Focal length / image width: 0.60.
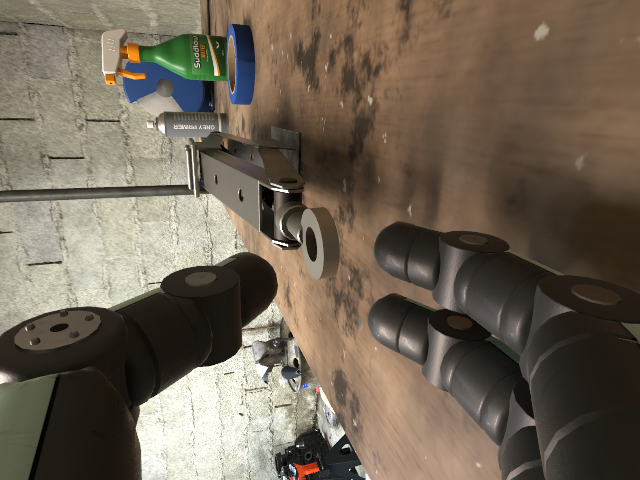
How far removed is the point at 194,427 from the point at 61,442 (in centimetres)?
343.0

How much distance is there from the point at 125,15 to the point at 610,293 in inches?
83.54

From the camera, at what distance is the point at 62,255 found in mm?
2345

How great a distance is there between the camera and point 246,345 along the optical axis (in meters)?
2.97

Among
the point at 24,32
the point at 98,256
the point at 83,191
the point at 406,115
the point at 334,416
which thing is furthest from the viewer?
the point at 334,416

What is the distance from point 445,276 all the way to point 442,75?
0.10 meters

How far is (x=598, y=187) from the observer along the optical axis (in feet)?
0.39

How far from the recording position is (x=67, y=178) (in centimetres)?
222.8

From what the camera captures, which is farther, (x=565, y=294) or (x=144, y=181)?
(x=144, y=181)

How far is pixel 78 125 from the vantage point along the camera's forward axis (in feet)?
7.11

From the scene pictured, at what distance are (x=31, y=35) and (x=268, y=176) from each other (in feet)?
8.04

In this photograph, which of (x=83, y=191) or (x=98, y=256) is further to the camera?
(x=98, y=256)

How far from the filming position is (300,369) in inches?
96.74

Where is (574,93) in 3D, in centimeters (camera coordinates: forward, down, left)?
(12.2, -4.6, -8.0)

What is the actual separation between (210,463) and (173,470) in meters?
0.28

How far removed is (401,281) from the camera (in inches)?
9.01

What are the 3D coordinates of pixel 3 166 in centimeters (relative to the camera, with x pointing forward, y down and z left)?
(210.5, -39.5, 170.3)

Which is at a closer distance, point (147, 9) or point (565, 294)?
point (565, 294)

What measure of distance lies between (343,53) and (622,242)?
0.733 feet

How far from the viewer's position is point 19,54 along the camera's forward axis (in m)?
1.99

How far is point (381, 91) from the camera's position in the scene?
0.23m

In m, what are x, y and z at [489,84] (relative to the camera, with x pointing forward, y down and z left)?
(0.154, -0.061, -0.067)

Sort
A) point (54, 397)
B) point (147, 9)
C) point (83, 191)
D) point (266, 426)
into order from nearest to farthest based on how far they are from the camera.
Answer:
point (54, 397), point (147, 9), point (83, 191), point (266, 426)
